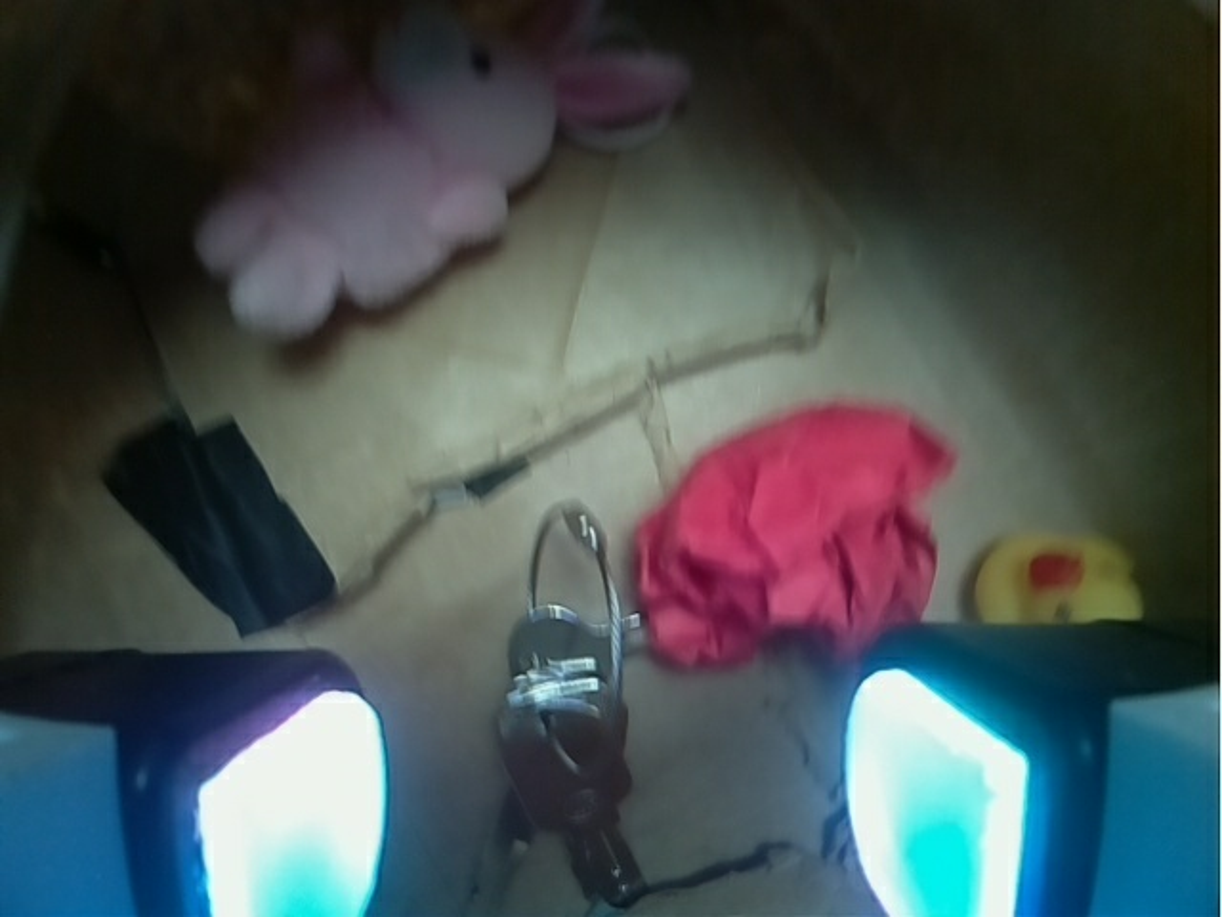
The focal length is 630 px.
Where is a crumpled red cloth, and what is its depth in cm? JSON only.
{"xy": [795, 528], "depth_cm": 9.2}
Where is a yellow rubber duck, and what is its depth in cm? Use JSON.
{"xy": [1056, 575], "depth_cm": 11.1}
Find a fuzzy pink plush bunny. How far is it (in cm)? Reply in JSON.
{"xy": [411, 157], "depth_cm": 11.6}
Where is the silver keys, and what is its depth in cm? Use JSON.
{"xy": [568, 715], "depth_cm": 13.1}
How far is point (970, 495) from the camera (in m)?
0.132
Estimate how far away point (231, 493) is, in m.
0.134
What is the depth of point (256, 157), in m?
0.114
